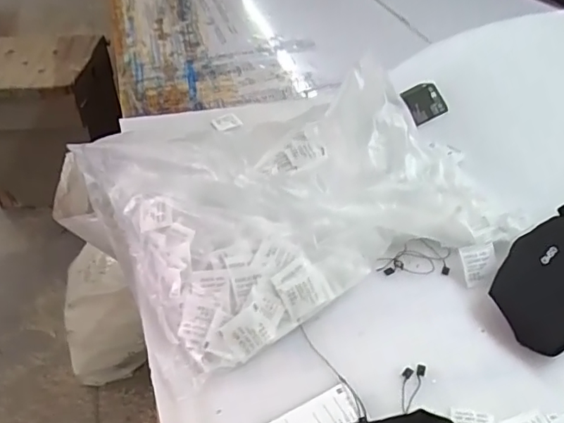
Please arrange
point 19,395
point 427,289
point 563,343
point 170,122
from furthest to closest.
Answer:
1. point 19,395
2. point 170,122
3. point 427,289
4. point 563,343

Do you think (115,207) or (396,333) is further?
(115,207)

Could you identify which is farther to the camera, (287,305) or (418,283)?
(418,283)

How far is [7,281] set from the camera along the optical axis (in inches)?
67.40

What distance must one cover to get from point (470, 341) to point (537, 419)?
0.089 m

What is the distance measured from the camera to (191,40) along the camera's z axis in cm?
119.8

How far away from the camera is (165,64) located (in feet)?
3.506

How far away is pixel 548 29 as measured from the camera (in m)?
1.062

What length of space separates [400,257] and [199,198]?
0.236 metres

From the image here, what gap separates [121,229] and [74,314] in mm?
773

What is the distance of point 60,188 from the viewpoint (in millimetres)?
1260

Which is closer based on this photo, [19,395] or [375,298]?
[375,298]

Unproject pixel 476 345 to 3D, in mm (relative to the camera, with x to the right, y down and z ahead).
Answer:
(187, 129, 510)

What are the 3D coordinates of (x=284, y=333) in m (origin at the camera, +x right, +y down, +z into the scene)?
(0.002, 0.120, 0.518)

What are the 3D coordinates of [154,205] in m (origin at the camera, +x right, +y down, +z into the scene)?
(-0.141, -0.007, 0.584)

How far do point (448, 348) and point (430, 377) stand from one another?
0.038 m

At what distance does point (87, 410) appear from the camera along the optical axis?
51.73 inches

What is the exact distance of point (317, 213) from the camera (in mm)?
534

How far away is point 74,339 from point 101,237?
32.3 centimetres

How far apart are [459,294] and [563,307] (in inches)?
3.86

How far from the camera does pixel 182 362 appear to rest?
0.491m

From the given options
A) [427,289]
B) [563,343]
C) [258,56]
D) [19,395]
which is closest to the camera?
[563,343]

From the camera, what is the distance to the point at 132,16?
1.339 metres
